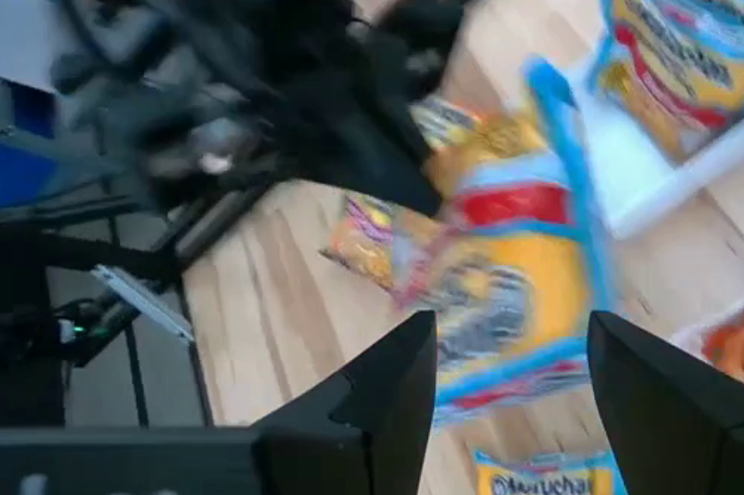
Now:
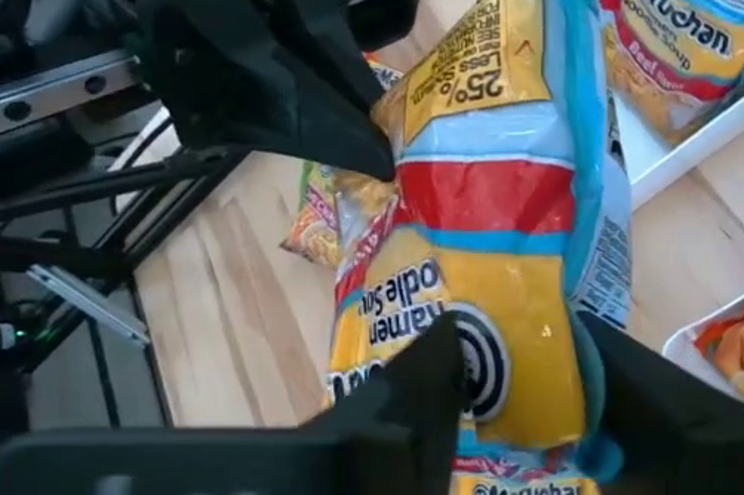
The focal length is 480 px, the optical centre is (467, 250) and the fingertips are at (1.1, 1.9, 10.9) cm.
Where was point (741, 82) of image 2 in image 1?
[742, 111]
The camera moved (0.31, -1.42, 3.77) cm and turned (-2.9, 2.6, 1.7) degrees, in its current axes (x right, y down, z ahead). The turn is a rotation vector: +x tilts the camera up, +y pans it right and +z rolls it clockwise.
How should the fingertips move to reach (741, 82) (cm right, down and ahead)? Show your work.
In image 1: (742, 111)
Lens distortion: small
With the camera's turn undone = (742, 111) rotated by (2.9, -2.6, -1.7) degrees = (713, 80)
Disparity in x = 713 - 741 = -28 px
Pixels from centre = 713 - 467 = 246 px
Depth = (focal length * move right - pixels from centre * move ahead) / disparity = (480 * 0.31 - 246 * 3.77) / (-28) = (148.8 - 927.42) / (-28) = -778.62 / (-28) = 27.8 cm
Right of the camera ≈ 16.1 cm
Down from the camera ≈ -9.9 cm
Offset = (right, down, depth) - fingertips = (16.1, -9.9, 27.8) - (1.1, 1.9, 10.9) = (15.0, -11.8, 16.9) cm
Would closing now pinch that exact spot? no
